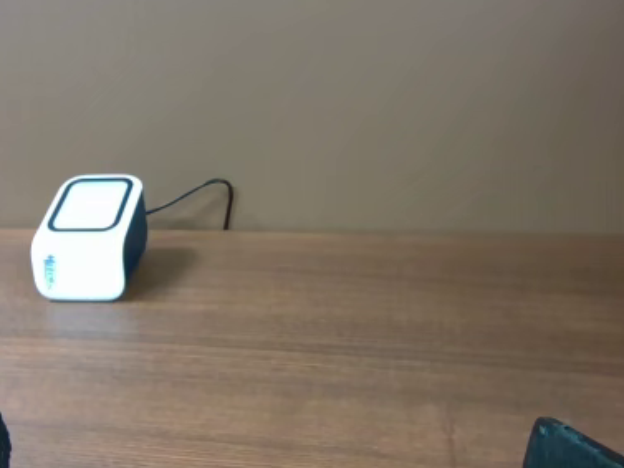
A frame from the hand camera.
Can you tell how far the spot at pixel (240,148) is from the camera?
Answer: 601 mm
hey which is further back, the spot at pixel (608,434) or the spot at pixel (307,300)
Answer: the spot at pixel (307,300)
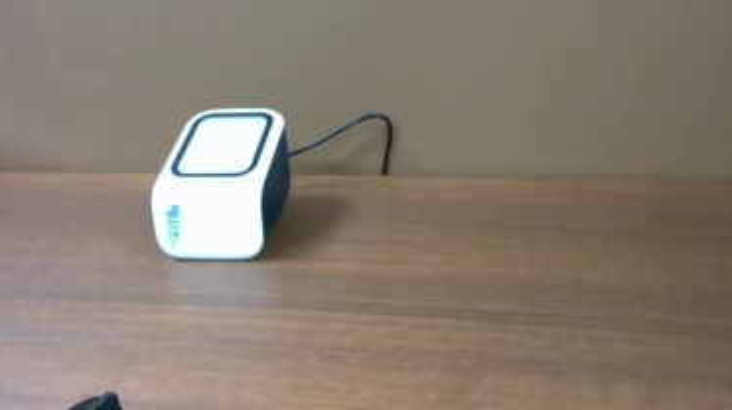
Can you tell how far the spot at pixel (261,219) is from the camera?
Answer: 504 mm
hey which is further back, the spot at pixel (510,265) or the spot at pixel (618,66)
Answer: the spot at pixel (618,66)
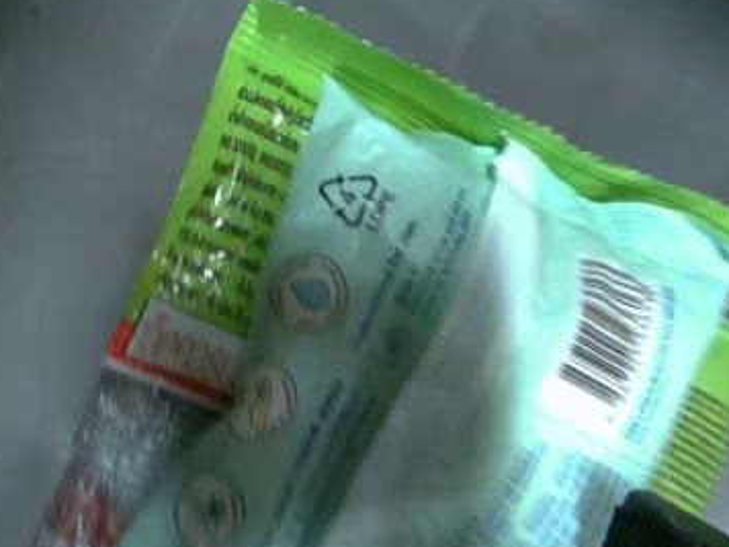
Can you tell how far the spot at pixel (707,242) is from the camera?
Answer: 128 mm
